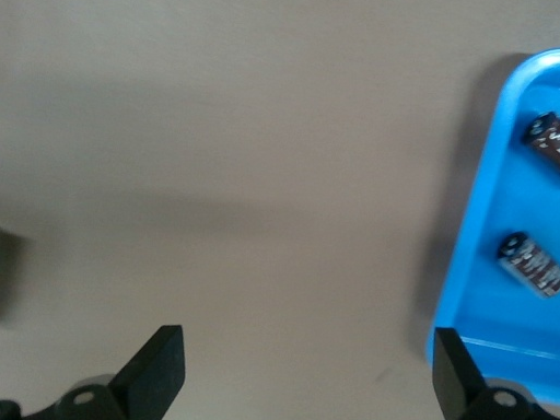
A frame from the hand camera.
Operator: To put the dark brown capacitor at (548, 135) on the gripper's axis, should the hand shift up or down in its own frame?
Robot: up
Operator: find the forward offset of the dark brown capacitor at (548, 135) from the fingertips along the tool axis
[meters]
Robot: 0.128 m
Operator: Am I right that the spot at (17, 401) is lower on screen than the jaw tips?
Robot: yes
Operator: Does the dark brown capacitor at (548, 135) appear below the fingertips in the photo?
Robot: no
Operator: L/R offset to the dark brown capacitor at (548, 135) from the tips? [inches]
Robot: 6.1 in to the right
